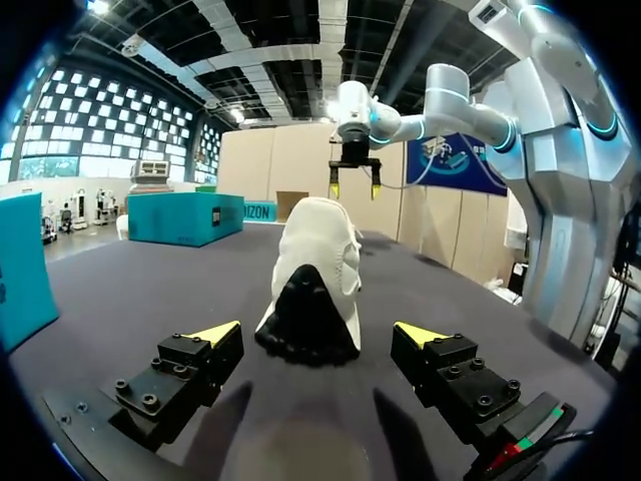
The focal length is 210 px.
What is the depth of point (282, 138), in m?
2.36
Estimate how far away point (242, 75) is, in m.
4.25
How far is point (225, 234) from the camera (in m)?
0.65
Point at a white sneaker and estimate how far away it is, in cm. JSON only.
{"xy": [307, 326], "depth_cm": 14.1}
